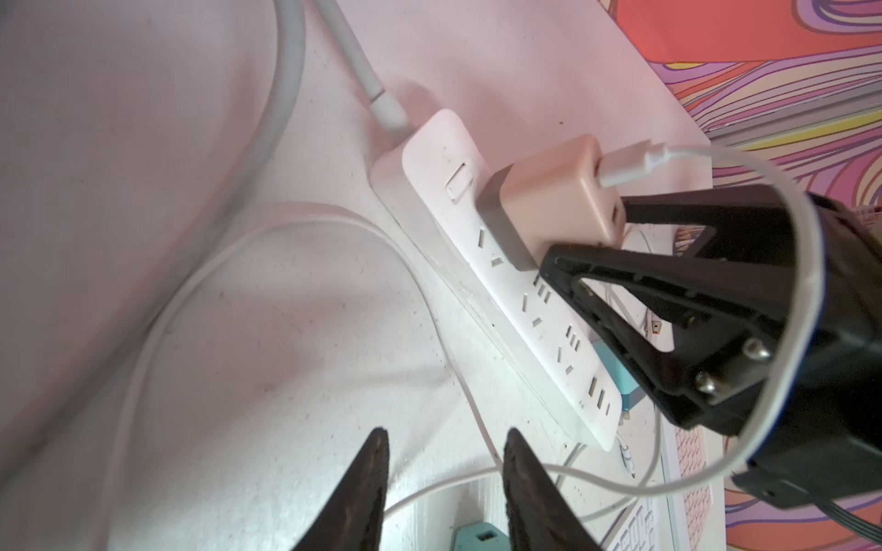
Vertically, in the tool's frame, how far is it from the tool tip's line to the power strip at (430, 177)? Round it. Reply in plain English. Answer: Moving 6 cm up aligns it.
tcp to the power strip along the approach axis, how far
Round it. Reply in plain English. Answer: Estimated 6 cm.
